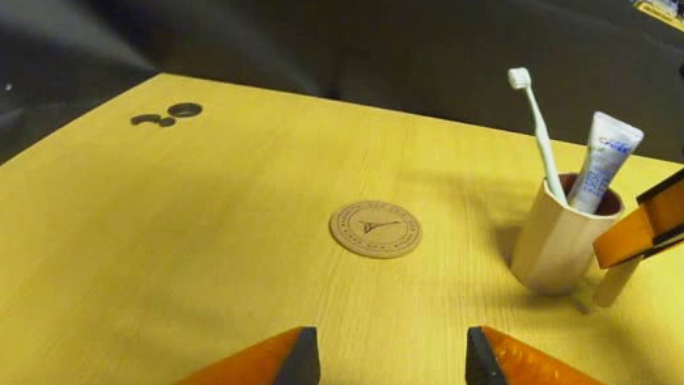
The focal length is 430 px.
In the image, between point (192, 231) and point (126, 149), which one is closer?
point (192, 231)

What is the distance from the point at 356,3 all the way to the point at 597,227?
0.452m

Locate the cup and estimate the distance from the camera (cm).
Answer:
(552, 245), 31.7 cm

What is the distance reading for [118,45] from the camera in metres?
0.621

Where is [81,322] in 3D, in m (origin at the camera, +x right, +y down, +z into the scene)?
(-0.205, 0.119, 0.267)

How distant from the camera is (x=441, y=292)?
1.118 feet

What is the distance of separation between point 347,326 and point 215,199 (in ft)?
0.680

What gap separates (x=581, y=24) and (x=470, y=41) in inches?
6.57

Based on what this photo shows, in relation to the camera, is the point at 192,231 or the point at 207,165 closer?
the point at 192,231

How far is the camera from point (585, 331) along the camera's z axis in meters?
0.297

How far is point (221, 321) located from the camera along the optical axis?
0.295 m

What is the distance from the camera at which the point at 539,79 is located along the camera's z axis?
0.550 m

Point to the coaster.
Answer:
(376, 228)

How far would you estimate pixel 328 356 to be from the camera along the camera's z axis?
0.919ft

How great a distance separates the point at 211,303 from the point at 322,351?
0.096 metres

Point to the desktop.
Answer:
[89,257]

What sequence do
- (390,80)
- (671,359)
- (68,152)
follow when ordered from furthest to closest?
1. (390,80)
2. (68,152)
3. (671,359)

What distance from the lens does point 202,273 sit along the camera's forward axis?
33.6cm

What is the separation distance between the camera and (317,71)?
0.626 m

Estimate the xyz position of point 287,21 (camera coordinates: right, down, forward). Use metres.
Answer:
(-0.089, -0.284, 0.572)
